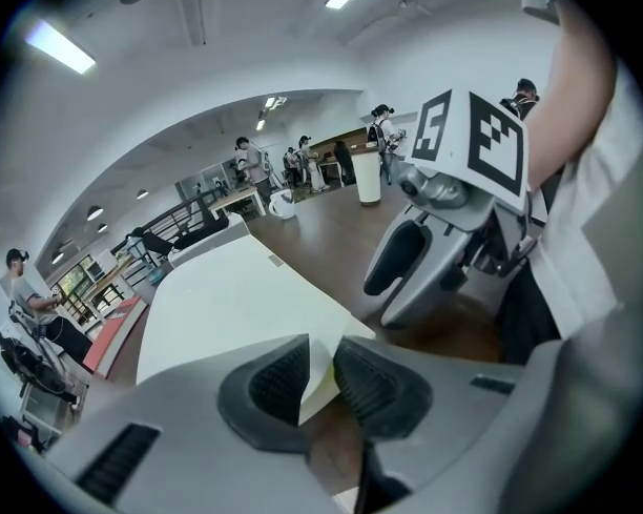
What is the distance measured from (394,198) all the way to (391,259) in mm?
423

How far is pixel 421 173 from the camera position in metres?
0.108

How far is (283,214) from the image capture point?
0.545m

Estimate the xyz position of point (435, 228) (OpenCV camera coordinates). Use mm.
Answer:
(88, -22, 106)

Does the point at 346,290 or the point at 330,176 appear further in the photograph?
the point at 330,176

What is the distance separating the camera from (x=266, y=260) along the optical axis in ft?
0.679

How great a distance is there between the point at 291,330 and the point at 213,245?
0.397 meters

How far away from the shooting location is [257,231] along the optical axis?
521mm

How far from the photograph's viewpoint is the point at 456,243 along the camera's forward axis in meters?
0.084

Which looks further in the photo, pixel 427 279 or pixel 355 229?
pixel 355 229

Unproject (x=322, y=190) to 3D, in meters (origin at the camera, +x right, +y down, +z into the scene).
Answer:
(0.017, -1.818, 4.141)

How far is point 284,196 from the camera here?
50.7cm

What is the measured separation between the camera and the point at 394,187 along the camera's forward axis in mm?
604

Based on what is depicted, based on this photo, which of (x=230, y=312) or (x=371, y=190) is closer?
(x=230, y=312)

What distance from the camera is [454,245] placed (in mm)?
85

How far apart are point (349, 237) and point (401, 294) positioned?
249 millimetres

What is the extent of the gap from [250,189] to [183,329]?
2.702 m

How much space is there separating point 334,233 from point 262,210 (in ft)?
7.455

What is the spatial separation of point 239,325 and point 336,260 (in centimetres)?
20.0

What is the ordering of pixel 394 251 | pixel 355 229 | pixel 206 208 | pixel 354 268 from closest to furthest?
1. pixel 394 251
2. pixel 354 268
3. pixel 355 229
4. pixel 206 208

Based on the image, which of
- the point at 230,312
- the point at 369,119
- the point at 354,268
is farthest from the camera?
the point at 369,119

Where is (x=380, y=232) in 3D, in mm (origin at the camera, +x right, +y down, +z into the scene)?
(131, -53, 335)

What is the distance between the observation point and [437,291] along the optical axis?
0.317 feet
